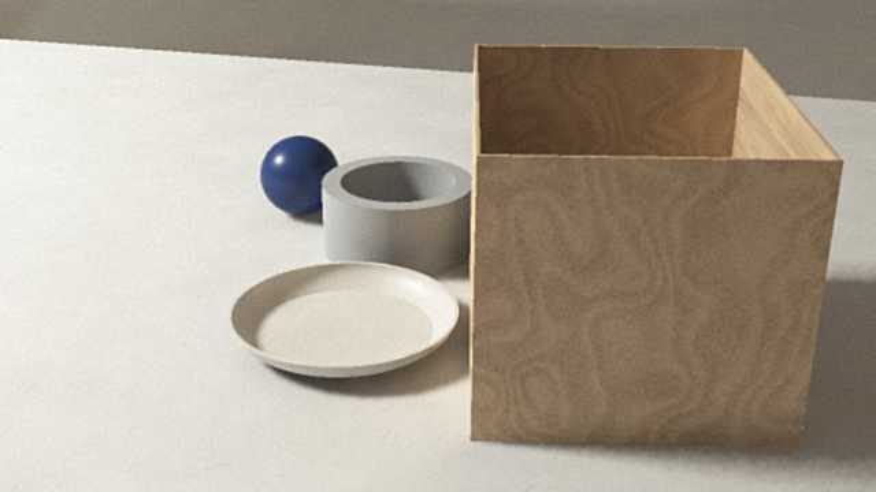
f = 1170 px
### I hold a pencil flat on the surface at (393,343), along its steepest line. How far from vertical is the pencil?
90 deg

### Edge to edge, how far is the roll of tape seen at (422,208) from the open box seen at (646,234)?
1 cm

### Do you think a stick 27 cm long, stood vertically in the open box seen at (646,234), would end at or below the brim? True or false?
False

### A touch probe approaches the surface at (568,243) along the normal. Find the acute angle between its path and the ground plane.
0 deg

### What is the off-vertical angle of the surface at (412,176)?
0 deg

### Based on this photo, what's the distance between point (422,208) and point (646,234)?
22 cm

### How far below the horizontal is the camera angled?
24 deg

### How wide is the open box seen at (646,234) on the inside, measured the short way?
16 cm

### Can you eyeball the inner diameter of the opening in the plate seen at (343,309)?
13 cm

